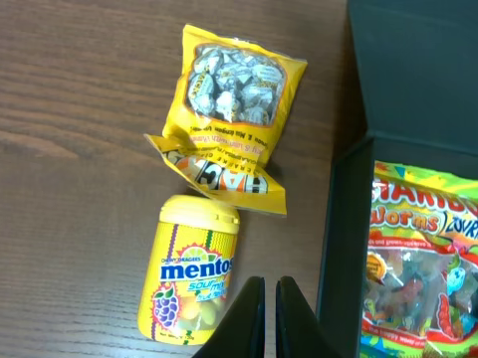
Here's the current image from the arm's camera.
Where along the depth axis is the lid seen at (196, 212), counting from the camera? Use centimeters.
Its depth is about 21 cm.
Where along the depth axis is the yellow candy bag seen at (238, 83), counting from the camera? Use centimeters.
Its depth is about 26 cm.
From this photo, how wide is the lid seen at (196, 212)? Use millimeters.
I'd estimate 19 mm.
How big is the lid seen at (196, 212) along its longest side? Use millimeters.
Best guess, 52 mm.
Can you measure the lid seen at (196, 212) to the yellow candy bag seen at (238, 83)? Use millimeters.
I'd say 110 mm.
